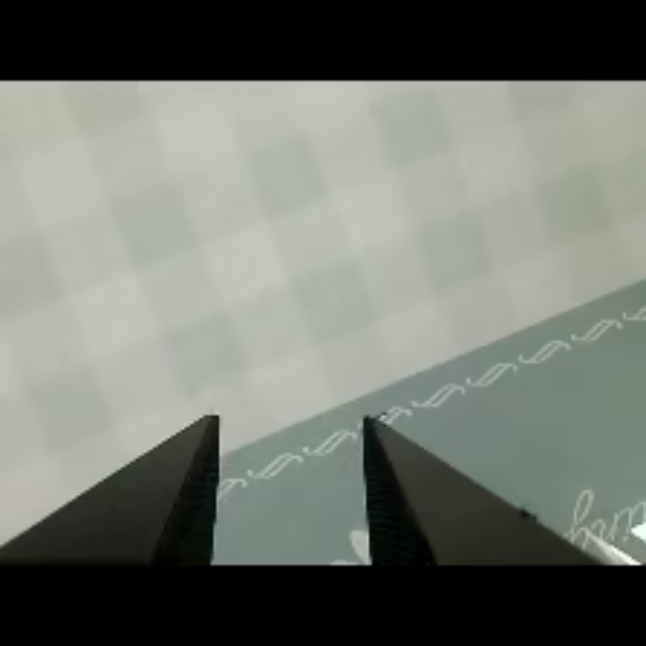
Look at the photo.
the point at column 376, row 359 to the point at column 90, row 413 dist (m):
0.163
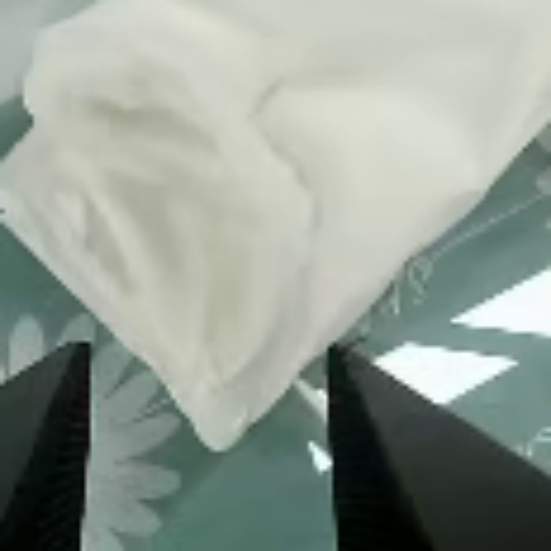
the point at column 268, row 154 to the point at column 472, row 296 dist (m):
0.132
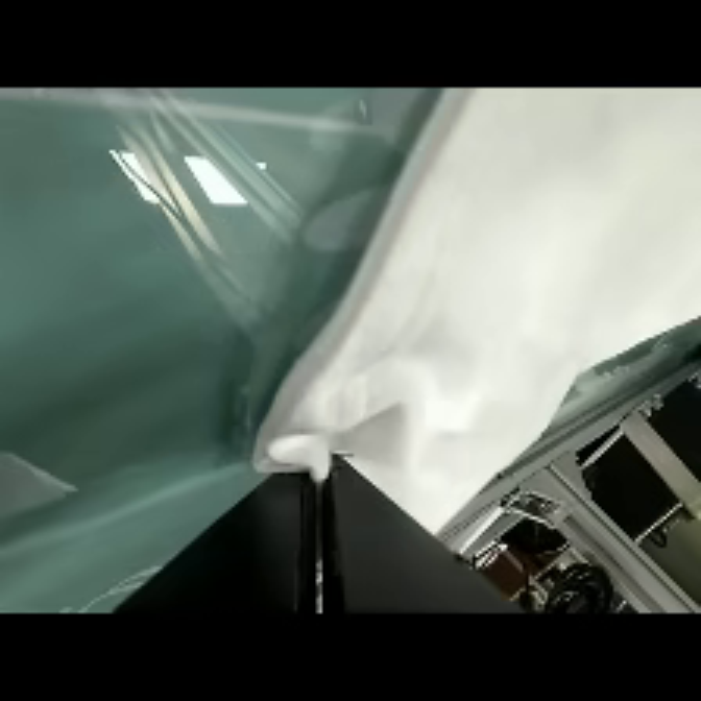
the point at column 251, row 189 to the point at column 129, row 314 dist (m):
0.024
